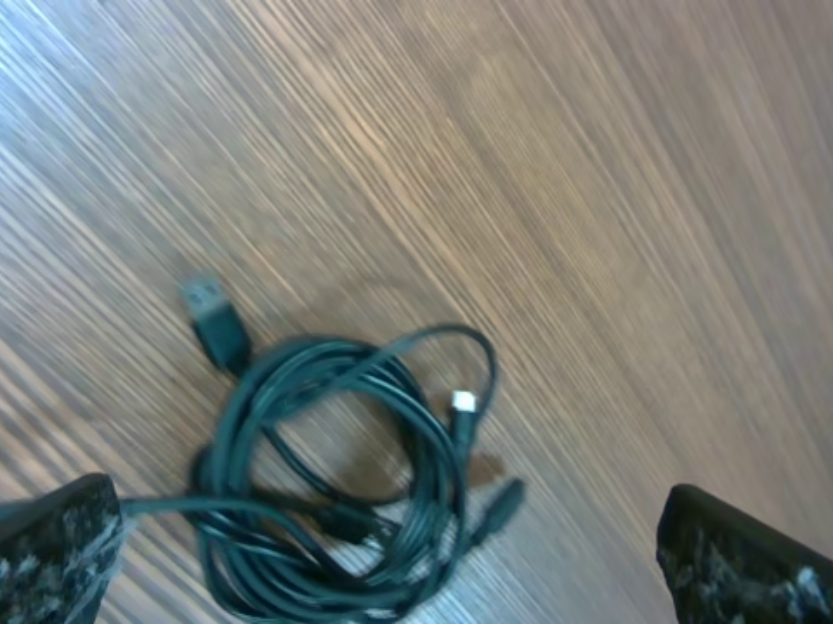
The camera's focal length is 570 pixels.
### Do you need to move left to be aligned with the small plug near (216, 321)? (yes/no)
yes

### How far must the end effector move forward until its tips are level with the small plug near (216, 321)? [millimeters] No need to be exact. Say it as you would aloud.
ninety-one millimetres

